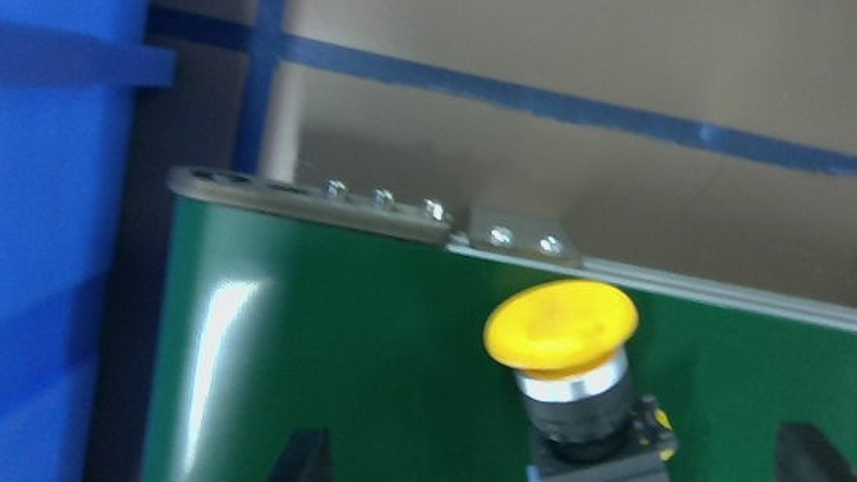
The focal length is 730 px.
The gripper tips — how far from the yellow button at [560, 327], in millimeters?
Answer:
around 45 mm
